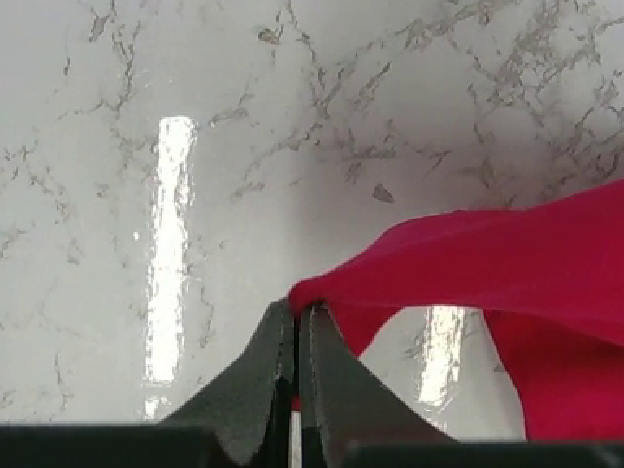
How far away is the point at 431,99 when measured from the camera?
11.18 inches

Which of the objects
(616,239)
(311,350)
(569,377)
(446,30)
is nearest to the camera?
(311,350)

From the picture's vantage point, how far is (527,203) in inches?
11.62

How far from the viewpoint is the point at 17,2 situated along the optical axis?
26.6cm

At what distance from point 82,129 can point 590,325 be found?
0.24 m

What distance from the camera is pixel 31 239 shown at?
0.936 ft

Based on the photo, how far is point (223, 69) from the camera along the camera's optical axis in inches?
10.89

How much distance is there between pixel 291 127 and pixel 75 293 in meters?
0.12

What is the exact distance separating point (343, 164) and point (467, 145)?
5.7cm

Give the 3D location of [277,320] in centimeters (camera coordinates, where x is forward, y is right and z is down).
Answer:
(12.7, -0.7, 1.7)

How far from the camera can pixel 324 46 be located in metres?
0.28

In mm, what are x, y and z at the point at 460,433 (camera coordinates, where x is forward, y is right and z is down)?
(315, 73, 98)

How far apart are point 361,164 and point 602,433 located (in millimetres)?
172

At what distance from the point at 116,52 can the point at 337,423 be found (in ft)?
0.77

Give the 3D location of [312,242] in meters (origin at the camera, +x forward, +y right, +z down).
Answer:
(0.293, 0.000, 0.004)

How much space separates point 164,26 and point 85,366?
159 mm

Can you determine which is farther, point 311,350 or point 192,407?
point 311,350

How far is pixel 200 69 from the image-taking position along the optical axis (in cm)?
27.6

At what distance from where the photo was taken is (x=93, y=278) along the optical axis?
0.952 ft

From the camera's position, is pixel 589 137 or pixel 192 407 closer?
pixel 192 407

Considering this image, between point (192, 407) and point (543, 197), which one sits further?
point (543, 197)

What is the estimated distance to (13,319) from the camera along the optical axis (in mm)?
291

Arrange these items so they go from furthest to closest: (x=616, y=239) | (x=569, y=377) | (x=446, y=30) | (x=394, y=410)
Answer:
(x=569, y=377) → (x=446, y=30) → (x=616, y=239) → (x=394, y=410)
